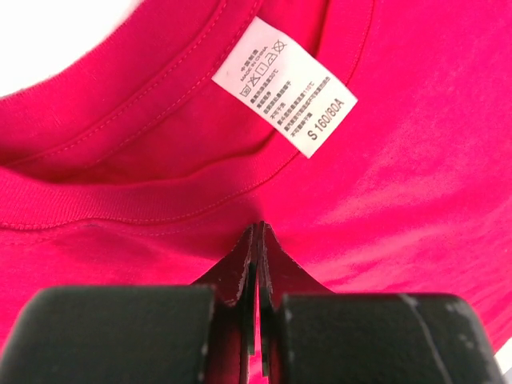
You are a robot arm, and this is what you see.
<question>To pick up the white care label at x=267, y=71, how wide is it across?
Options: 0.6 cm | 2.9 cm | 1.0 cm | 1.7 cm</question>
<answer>2.9 cm</answer>
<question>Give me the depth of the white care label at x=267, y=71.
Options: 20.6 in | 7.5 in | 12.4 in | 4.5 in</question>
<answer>4.5 in</answer>
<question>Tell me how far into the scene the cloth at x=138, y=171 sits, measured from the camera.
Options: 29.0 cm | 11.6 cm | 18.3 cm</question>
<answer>11.6 cm</answer>
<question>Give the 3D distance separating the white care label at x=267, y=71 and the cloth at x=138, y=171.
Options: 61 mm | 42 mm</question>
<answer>61 mm</answer>
